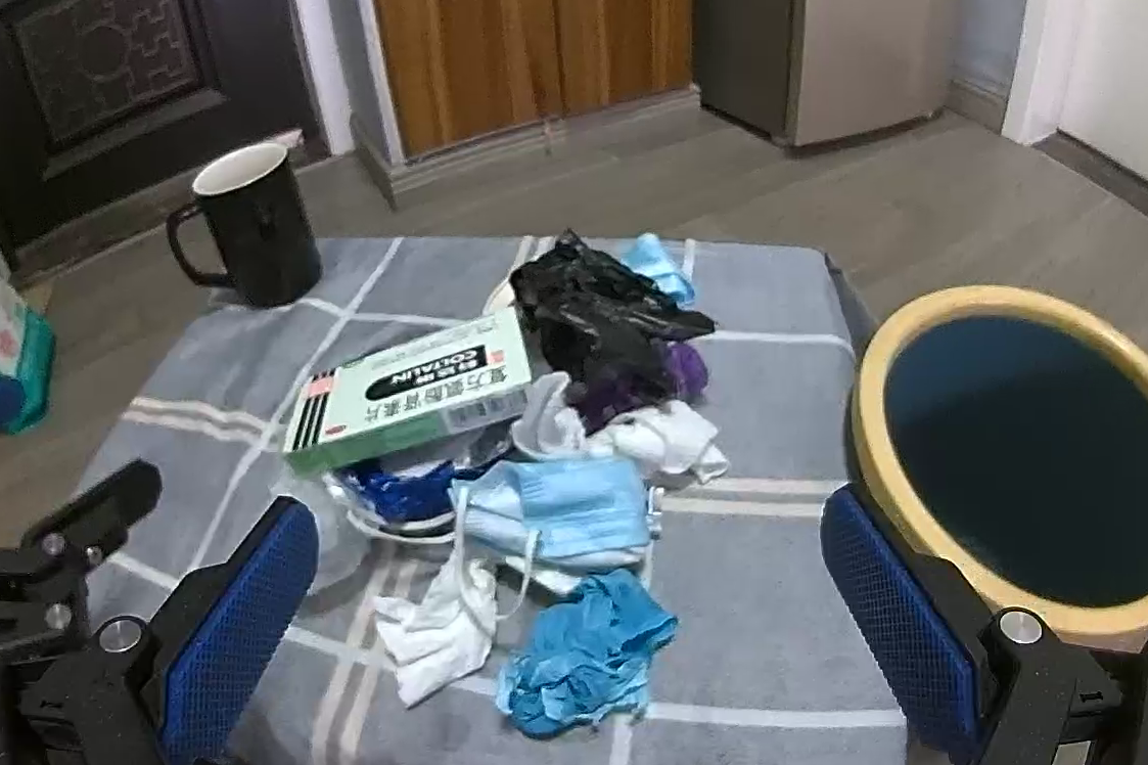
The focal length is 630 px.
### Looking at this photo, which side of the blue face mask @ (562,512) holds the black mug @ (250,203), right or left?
left

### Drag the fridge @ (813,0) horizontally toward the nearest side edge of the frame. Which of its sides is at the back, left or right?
left

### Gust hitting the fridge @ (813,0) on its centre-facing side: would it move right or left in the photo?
right

